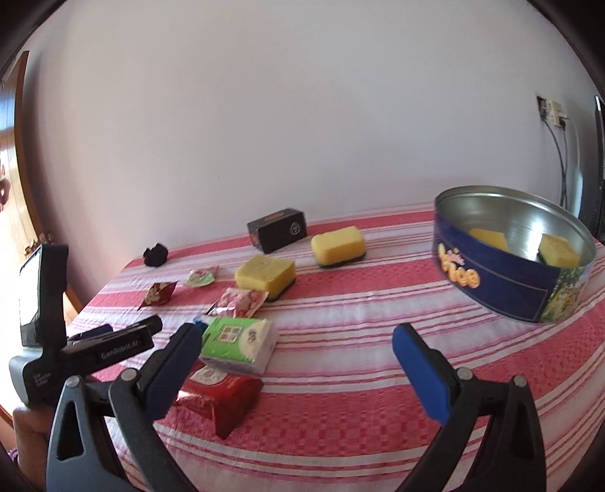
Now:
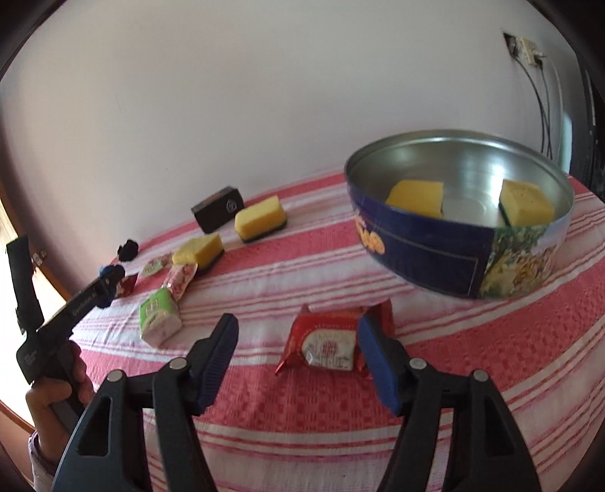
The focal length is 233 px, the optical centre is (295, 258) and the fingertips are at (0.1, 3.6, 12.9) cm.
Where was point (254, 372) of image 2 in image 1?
[384, 395]
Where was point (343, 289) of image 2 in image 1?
[445, 316]
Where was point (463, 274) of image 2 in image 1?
[534, 302]
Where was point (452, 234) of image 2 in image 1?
[532, 271]
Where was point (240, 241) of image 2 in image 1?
[315, 266]
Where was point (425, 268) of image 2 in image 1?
[510, 299]
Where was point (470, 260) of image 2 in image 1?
[542, 291]
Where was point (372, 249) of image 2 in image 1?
[463, 283]
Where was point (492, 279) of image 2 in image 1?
[552, 305]
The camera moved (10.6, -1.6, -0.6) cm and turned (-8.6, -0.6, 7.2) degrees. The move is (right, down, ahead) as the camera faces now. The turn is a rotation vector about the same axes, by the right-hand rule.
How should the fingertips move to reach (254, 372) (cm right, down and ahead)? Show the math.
Same point in image 1: (384, 395)
Lens distortion: too large to triangulate
Depth by eye ~ 15.6 cm
Right of the camera ~ -3.1 cm
Down from the camera ~ 8.4 cm
From the fingertips = (right, down, depth) - fingertips = (-3.1, 8.4, 15.6) - (0.1, 3.6, 12.9) = (-3.2, 4.8, 2.7) cm
Would closing now pinch that exact spot? no
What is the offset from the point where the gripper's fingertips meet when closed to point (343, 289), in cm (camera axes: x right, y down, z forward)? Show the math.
Same point in image 1: (445, 316)
Lens distortion: too large to triangulate
Depth by eye ~ 19.0 cm
Right of the camera = (x - centre x) * depth / focal length = (343 - 295) * 19.0 / 233 = 3.9 cm
Down from the camera = (y - centre y) * depth / focal length = (289 - 258) * 19.0 / 233 = 2.5 cm
From the fingertips = (right, down, depth) - fingertips = (3.9, 2.5, 19.0) - (0.1, 3.6, 12.9) = (3.8, -1.1, 6.1) cm
Would closing now pinch that exact spot? no
